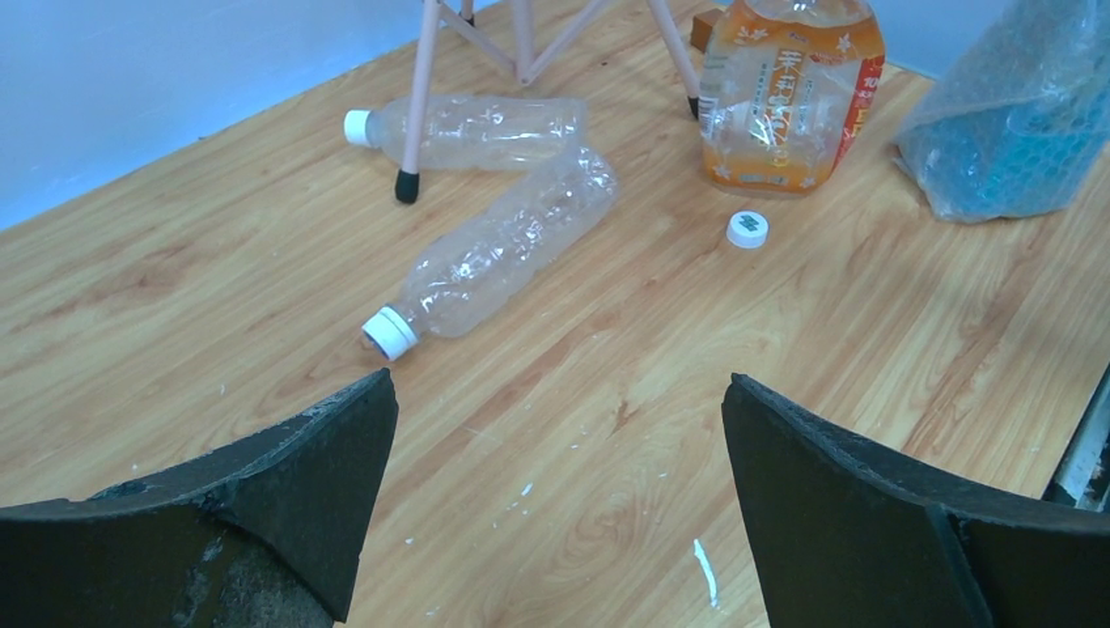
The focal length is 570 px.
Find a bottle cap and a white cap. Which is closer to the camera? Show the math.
Bottle cap: pixel (356, 121), depth ≈ 48.6 cm
White cap: pixel (386, 330), depth ≈ 35.0 cm
Comparison: 35.0 < 48.6
Answer: white cap
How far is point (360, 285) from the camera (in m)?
0.427
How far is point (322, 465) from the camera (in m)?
0.104
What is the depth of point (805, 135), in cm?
42.6
